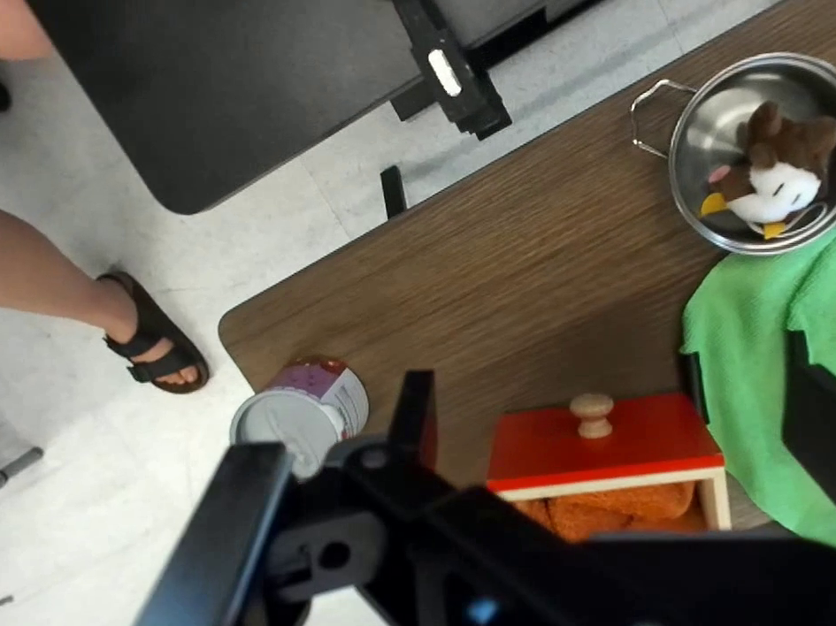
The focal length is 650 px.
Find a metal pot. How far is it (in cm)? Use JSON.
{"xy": [789, 78], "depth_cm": 31.4}
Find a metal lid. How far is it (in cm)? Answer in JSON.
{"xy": [281, 416], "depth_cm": 37.5}
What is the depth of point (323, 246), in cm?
115.4
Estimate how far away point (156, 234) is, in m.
1.17
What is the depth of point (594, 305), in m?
0.39
